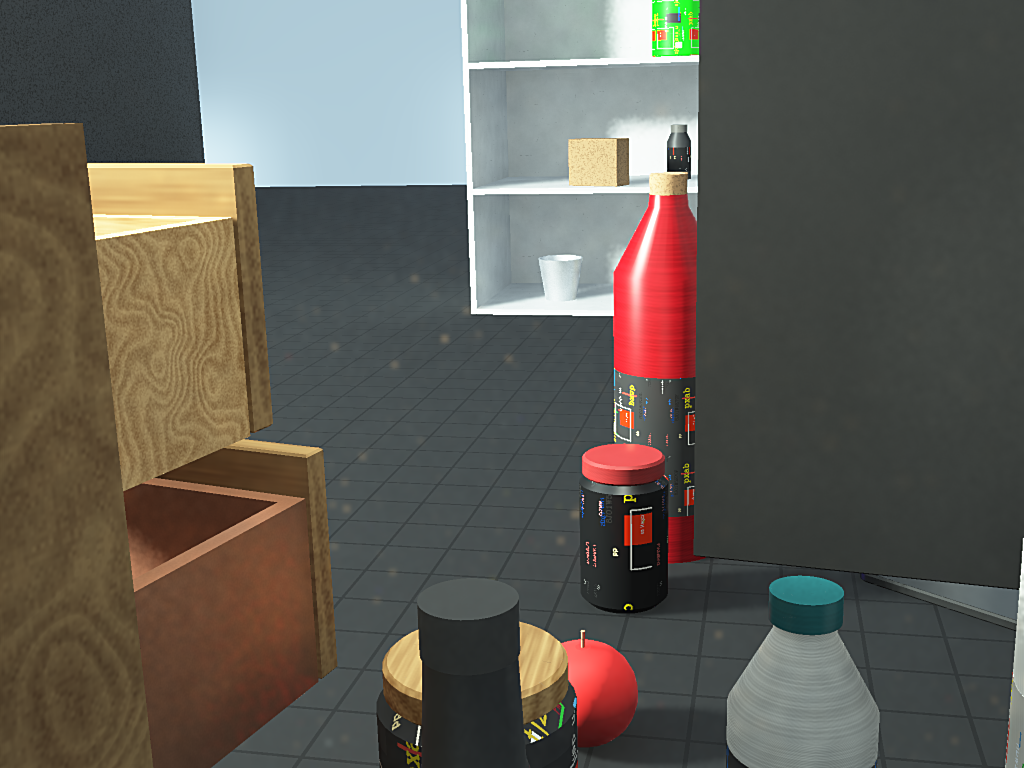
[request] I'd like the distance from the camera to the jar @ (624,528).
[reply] In this image, the depth of the jar @ (624,528) is roughly 85.4 cm.
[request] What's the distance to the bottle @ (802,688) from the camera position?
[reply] The range from the camera to the bottle @ (802,688) is 47.6 cm.
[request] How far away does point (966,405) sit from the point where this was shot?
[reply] From the lens, point (966,405) is about 56.0 cm away.
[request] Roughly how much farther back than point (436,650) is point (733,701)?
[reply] With point (436,650) set to zero depth, point (733,701) sits at 15.9 cm.
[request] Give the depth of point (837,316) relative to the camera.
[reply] From where the picture was taken, point (837,316) is about 57.1 cm away.
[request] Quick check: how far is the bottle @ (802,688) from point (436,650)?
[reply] The estimated distance from point (436,650) to the bottle @ (802,688) is 20.0 cm.
